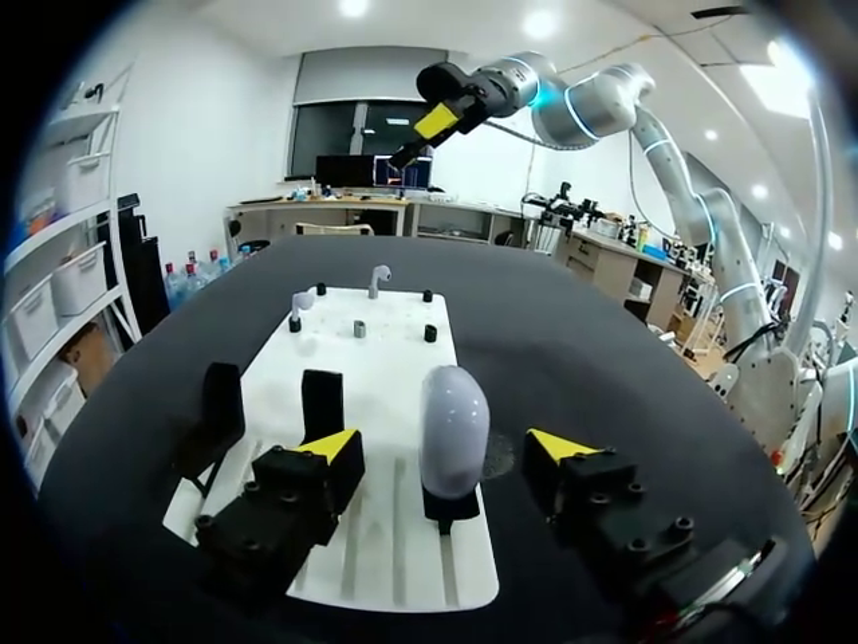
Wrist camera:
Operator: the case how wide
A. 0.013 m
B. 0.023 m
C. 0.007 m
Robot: B
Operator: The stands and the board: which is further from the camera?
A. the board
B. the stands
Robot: A
